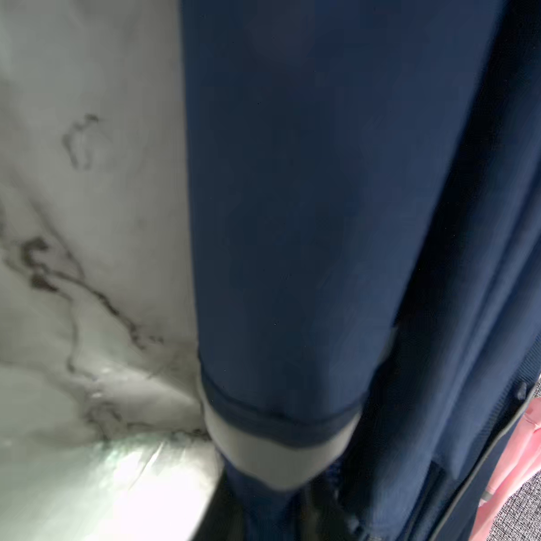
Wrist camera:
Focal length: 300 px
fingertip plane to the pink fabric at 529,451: 15.3 cm
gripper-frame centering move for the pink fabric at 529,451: 29.9 cm right / 23.2 cm down
